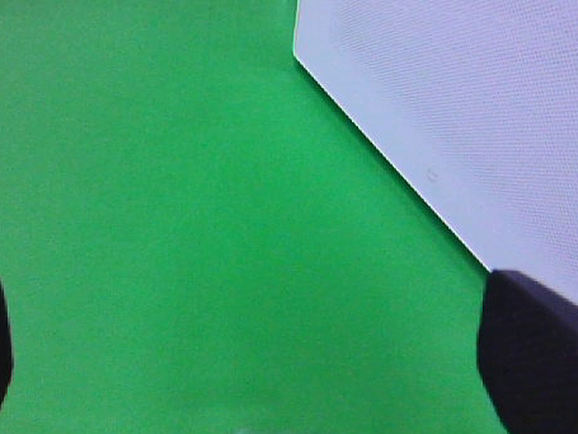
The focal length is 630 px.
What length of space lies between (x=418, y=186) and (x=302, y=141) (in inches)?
3.80

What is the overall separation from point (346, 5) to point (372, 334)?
0.229m

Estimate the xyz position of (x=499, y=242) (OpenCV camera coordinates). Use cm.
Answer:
(12.9, 1.5, 39.9)

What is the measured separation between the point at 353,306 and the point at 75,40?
0.348m

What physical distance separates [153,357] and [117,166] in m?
0.154

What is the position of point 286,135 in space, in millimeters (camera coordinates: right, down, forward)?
(-2, -64, 492)

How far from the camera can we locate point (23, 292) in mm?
398

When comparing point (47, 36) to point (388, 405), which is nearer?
point (388, 405)

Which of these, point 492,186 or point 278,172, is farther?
point 278,172

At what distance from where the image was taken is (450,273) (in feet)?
1.402

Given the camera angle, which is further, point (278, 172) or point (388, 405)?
point (278, 172)

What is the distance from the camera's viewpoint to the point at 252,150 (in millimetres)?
481

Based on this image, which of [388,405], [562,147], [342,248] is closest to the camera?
[562,147]

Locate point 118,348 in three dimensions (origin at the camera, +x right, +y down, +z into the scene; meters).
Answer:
(-0.102, 0.078, 0.381)

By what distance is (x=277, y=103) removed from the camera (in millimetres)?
513

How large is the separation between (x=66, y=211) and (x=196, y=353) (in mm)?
142

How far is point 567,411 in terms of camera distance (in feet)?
0.328

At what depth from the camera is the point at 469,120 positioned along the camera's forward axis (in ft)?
1.233

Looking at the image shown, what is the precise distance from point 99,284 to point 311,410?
15.4cm

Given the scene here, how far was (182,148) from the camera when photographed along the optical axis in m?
0.478

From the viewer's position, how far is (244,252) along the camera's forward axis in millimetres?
425

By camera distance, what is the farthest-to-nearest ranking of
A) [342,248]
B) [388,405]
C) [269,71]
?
[269,71], [342,248], [388,405]

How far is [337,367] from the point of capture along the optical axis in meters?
0.383
